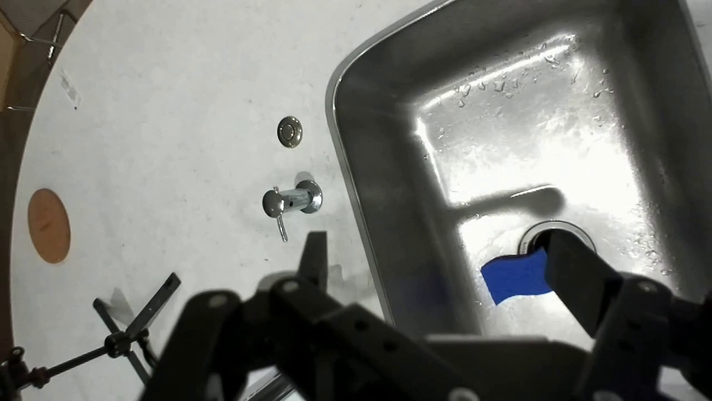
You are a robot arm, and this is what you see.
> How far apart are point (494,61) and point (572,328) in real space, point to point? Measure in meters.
approx 0.455 meters
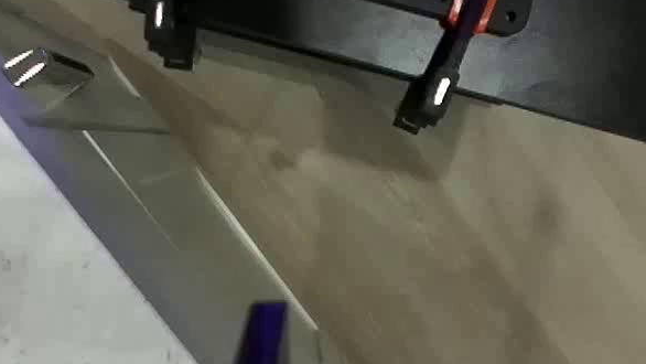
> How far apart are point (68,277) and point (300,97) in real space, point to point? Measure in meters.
approx 1.017 meters
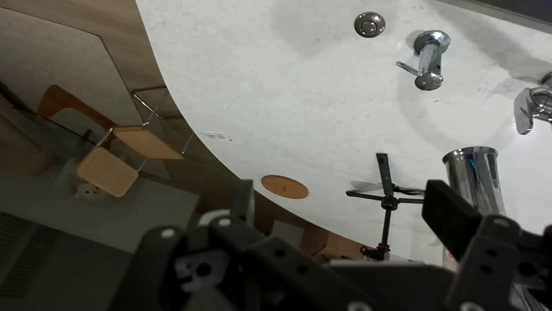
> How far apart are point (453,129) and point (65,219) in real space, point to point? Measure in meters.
approx 5.329 meters
